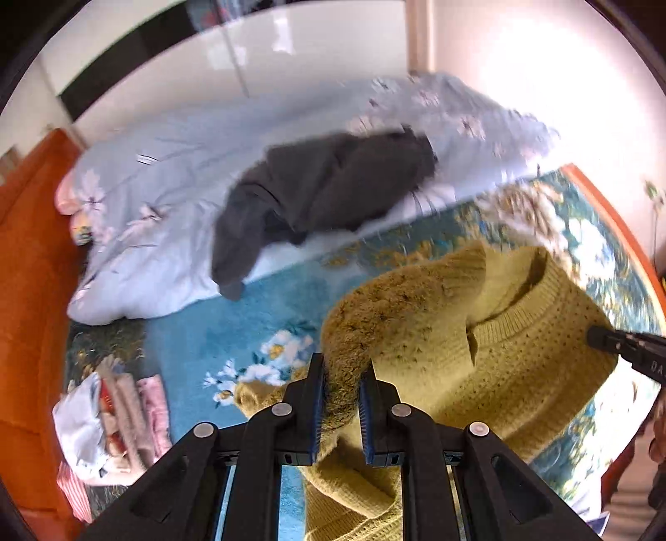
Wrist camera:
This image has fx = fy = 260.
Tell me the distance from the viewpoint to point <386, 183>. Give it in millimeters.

428 mm.

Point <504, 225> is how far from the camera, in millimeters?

476 mm.

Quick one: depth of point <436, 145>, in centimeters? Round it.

54 cm.

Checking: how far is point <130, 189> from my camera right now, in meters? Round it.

0.56 m.

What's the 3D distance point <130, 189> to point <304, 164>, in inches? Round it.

24 in.

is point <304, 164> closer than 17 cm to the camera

No.

